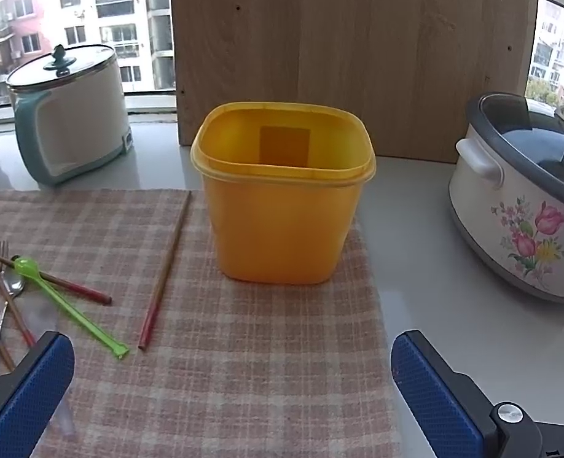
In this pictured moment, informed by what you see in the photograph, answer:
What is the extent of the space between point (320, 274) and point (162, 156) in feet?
1.013

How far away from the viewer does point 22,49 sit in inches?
21.06

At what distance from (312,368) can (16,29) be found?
74.1 centimetres

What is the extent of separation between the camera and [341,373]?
0.982 feet

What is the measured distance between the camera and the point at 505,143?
32.0 centimetres

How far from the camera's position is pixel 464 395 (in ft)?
0.261

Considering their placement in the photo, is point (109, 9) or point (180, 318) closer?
point (180, 318)

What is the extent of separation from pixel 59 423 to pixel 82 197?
298 millimetres

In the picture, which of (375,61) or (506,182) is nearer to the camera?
(506,182)

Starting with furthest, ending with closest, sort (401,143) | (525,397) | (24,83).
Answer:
(401,143)
(24,83)
(525,397)

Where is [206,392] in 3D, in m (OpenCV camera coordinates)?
(-0.057, 0.132, 0.279)

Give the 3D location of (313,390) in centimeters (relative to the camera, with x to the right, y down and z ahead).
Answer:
(2.8, 13.1, 28.8)

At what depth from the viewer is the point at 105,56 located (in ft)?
1.429

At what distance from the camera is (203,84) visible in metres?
0.495

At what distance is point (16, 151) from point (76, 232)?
282 mm

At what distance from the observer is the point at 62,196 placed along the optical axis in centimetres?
43.9

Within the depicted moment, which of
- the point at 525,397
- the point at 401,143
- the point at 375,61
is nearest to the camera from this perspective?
the point at 525,397

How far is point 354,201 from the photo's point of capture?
0.295m

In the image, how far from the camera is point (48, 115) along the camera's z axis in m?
0.389

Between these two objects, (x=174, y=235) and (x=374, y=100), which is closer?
(x=174, y=235)

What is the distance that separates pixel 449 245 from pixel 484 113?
0.164 metres

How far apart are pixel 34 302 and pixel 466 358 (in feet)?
1.414

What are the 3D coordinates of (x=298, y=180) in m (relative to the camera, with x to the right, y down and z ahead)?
(0.012, -0.034, 0.264)
